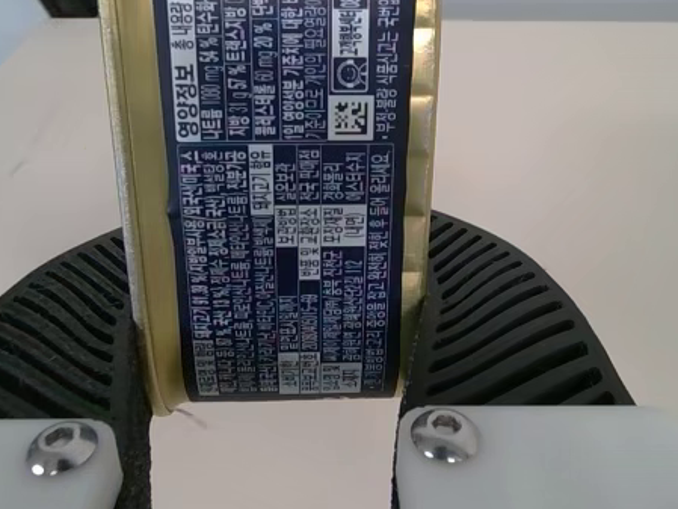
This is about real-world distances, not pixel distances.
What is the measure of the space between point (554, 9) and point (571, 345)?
0.415m

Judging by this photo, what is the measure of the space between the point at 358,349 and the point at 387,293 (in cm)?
1.1

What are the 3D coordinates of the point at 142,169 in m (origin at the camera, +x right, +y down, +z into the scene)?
(-0.028, -0.012, 0.083)

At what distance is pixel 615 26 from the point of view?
38.4 cm

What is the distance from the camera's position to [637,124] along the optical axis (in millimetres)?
335

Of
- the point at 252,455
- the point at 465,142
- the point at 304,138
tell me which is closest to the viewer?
the point at 304,138

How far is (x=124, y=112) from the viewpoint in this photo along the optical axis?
8.0 cm

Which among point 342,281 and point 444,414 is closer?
point 444,414

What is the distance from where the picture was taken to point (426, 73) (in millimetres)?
82

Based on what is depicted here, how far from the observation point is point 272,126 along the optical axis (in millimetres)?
82

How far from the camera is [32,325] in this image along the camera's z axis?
0.282 ft

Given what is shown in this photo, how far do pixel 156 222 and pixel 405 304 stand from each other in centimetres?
4.0

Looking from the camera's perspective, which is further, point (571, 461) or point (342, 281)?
point (342, 281)

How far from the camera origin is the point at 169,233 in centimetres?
8.7

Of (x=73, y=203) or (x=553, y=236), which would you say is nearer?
(x=553, y=236)

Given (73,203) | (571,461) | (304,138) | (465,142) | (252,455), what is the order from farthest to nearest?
(73,203), (465,142), (252,455), (304,138), (571,461)

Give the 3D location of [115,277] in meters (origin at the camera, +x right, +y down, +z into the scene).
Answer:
(-0.037, 0.004, 0.098)

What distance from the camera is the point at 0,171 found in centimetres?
45.6

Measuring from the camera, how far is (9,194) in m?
0.436

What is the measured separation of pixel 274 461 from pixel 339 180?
0.722ft

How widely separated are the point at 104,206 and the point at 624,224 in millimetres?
324

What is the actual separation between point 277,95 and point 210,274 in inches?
1.12

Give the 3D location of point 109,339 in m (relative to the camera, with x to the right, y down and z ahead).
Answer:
(-0.034, 0.012, 0.087)
